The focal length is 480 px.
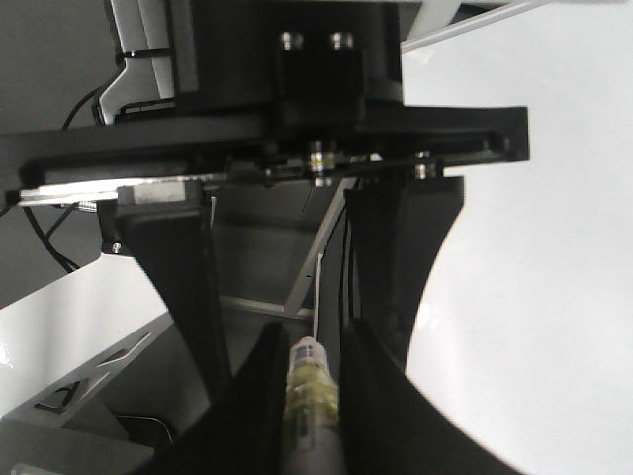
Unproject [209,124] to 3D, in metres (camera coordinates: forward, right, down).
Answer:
(0.114, -0.026, -0.024)

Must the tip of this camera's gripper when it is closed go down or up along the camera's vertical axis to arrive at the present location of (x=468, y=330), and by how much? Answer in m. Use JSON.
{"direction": "down", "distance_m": 0.042}

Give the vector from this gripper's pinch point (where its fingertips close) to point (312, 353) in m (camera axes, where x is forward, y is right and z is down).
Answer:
(0.005, -0.003, 0.000)

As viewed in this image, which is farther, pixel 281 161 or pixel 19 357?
pixel 19 357

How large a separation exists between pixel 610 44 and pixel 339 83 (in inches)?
16.94

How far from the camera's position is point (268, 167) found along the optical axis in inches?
5.15

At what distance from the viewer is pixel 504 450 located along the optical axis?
0.298 meters

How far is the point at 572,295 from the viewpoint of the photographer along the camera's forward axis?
13.08 inches

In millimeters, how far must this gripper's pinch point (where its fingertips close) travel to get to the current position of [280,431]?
35

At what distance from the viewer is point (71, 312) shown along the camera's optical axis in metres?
0.462

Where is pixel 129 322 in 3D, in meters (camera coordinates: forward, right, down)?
(0.467, -0.184, 0.091)

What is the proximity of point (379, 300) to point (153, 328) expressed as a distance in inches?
15.31

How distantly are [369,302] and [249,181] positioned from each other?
0.189 feet

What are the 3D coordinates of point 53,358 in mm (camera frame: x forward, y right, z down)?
(458, -250, 123)

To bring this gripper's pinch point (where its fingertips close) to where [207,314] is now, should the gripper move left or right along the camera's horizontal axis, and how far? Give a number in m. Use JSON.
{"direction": "left", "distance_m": 0.030}

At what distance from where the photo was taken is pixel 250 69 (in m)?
0.111

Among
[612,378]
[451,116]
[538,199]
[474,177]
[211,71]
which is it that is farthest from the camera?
[474,177]

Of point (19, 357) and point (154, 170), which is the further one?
point (19, 357)

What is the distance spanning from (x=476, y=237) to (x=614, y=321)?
11.2cm

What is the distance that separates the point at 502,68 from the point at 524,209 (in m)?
0.168

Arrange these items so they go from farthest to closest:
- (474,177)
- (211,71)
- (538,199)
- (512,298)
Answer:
(474,177)
(538,199)
(512,298)
(211,71)

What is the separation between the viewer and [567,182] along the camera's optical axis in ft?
1.245

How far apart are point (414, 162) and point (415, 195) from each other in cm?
1.1

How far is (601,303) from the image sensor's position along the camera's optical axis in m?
0.321

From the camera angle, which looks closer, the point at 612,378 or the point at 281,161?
the point at 281,161

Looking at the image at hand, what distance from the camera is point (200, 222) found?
0.115m

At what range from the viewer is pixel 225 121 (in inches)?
4.48
